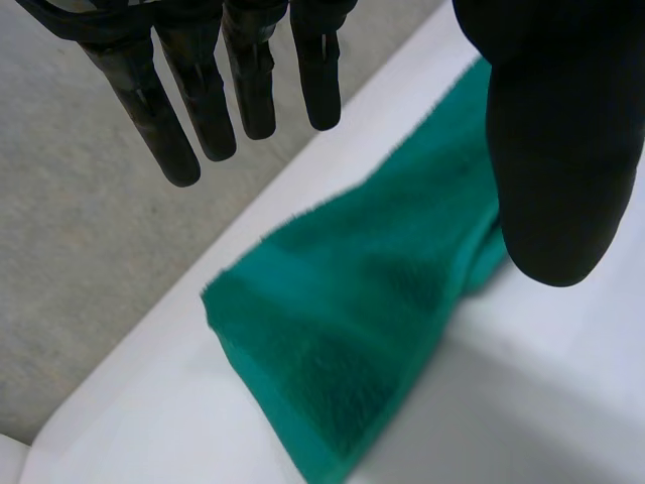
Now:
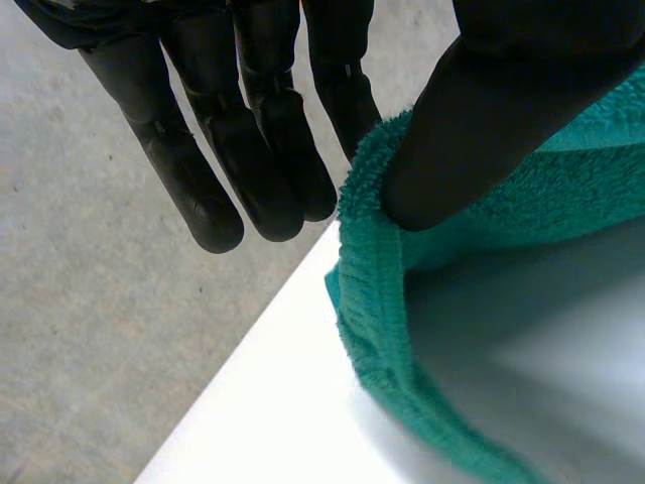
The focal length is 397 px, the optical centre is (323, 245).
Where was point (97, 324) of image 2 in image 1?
[38, 232]
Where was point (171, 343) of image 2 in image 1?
[119, 260]
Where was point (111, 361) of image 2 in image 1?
[52, 272]
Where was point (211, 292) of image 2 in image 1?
[164, 214]
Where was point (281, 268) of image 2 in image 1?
[239, 198]
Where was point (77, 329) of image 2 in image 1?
[14, 235]
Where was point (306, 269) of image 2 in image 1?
[265, 201]
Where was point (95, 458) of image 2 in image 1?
[30, 368]
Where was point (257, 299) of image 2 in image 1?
[212, 226]
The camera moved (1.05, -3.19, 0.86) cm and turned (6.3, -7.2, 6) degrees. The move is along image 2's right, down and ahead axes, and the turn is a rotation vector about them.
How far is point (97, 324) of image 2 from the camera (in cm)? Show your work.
Same point in image 1: (38, 232)
Lens distortion: small
Corrected for the turn = (38, 232) rotated by (-6.3, 7.2, -6) degrees = (109, 300)
Parallax in y = 300 - 324 = -24 px
Pixels from centre = 300 - 245 = 55 px
Depth = (focal length × move down - pixels from centre × move ahead) / parallax = (397 × (-3.19) - 55 × 0.86) / (-24) = (-1266.43 - 47.3) / (-24) = -1313.73 / (-24) = 54.7 cm
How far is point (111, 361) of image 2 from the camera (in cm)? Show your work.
Same point in image 1: (52, 272)
Lens distortion: small
Corrected for the turn = (52, 272) rotated by (-6.3, 7.2, -6) degrees = (122, 337)
Parallax in y = 337 - 361 = -24 px
Pixels from centre = 337 - 245 = 92 px
Depth = (focal length × move down - pixels from centre × move ahead) / parallax = (397 × (-3.19) - 92 × 0.86) / (-24) = (-1266.43 - 79.12) / (-24) = -1345.55 / (-24) = 56.1 cm
